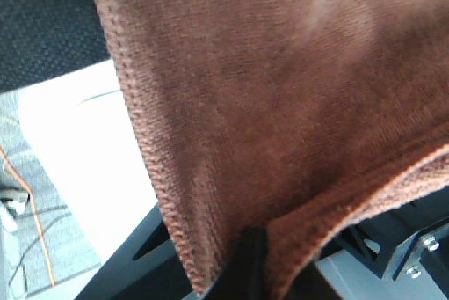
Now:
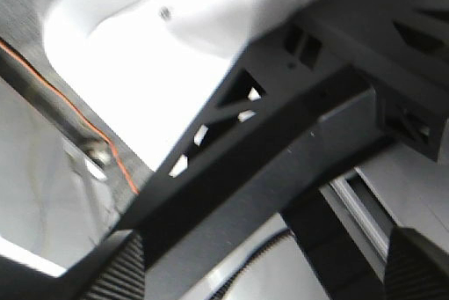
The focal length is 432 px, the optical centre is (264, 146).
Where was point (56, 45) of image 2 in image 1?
[33, 106]
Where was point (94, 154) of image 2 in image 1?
[11, 203]
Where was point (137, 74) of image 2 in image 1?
[105, 145]
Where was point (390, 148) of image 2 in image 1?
[335, 254]
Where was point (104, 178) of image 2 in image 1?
[15, 230]
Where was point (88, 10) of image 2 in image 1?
[76, 82]
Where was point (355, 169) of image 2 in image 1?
hidden
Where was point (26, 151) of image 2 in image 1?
out of view
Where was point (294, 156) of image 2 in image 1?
hidden
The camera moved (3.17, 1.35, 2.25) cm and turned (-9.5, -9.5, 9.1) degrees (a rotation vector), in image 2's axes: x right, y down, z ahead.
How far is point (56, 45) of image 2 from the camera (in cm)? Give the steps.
Same point in image 1: (33, 106)
Lens distortion: small
Without the rotation = (33, 106) rotated by (9.5, 9.5, -9.1) degrees = (106, 68)
Disparity in x = 106 - 56 = 50 px
Pixels from centre = 106 - 264 = -158 px
Depth = (focal length × move right - pixels from centre × move ahead) / disparity = (432 × 3.17 - (-158) × 2.25) / 50 = (1369.44 - (-355.5)) / 50 = 1724.94 / 50 = 34.5 cm
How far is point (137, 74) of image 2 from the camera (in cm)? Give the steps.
Same point in image 1: (105, 145)
Lens distortion: small
Without the rotation = (105, 145) rotated by (9.5, 9.5, -9.1) degrees = (177, 93)
Disparity in x = 177 - 137 = 40 px
Pixels from centre = 177 - 264 = -87 px
Depth = (focal length × move right - pixels from centre × move ahead) / disparity = (432 × 3.17 - (-87) × 2.25) / 40 = (1369.44 - (-195.75)) / 40 = 1565.19 / 40 = 39.1 cm
